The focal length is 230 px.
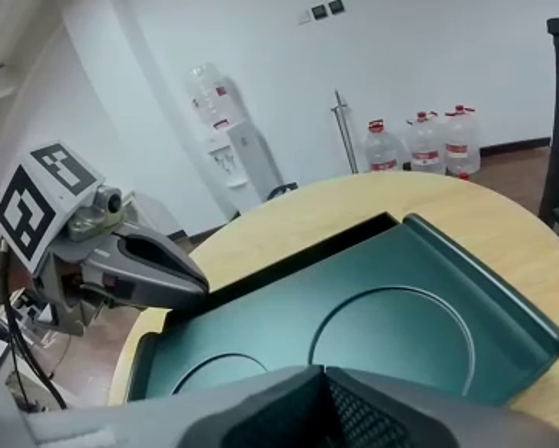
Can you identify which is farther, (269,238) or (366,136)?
(366,136)

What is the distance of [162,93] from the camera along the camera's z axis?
1.61 metres

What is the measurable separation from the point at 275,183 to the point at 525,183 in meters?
1.89

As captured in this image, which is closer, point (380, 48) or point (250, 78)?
point (380, 48)

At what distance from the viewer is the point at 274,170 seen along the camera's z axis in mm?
1903

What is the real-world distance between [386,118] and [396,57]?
421 mm

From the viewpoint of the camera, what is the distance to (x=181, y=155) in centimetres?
177.0

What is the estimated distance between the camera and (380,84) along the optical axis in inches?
55.17

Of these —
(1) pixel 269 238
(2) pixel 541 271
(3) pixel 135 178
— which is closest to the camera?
(2) pixel 541 271

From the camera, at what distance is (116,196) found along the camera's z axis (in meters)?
0.20

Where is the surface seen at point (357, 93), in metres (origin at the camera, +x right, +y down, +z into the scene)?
(0.506, -0.923, 1.474)

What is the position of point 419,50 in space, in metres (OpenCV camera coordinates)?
(0.854, -1.194, 1.204)

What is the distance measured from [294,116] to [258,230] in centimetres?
147.7

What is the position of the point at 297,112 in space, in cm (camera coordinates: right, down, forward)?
(10.8, -81.2, 163.2)

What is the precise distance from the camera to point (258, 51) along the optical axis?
144.7 centimetres

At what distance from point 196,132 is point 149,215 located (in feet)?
3.77

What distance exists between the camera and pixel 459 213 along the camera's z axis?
23.7 centimetres

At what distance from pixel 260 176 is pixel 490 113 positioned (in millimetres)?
1827

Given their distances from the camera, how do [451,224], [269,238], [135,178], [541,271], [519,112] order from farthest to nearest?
[135,178] → [519,112] → [269,238] → [451,224] → [541,271]

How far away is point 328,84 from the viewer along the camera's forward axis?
58.47 inches

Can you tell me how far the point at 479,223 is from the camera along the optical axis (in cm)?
21.1

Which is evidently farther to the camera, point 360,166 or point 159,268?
point 360,166

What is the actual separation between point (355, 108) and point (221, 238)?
1512 millimetres
